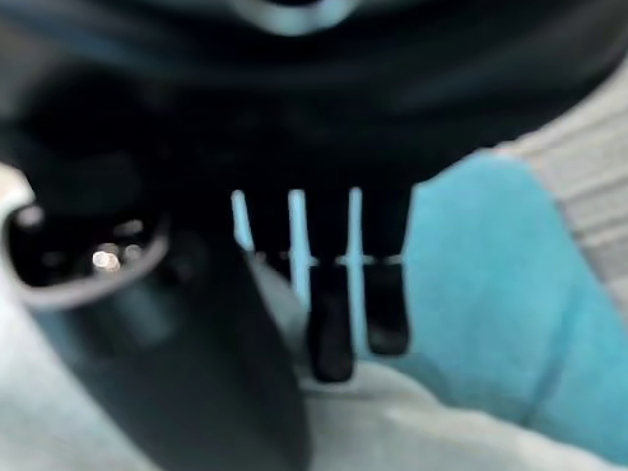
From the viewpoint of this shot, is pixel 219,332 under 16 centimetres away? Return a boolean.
true
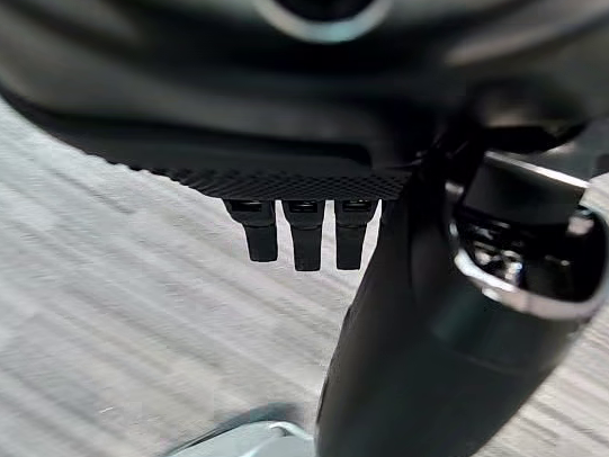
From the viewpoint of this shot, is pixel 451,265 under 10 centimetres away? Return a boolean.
true
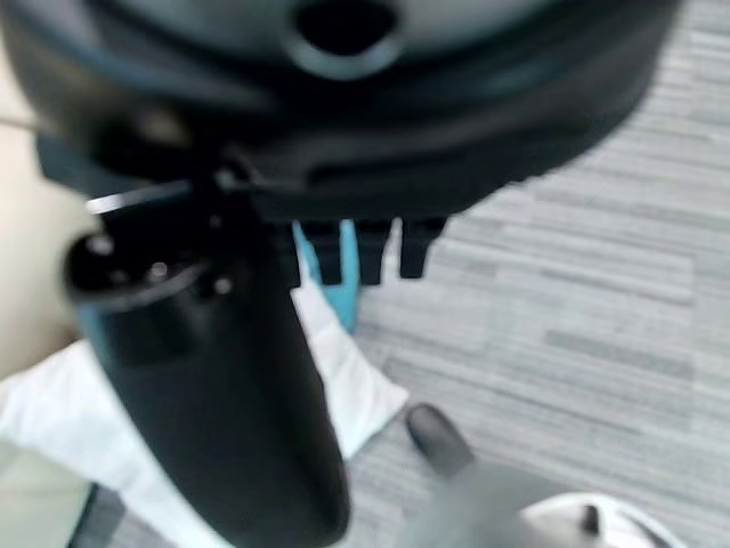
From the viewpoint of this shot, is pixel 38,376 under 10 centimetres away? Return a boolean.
false
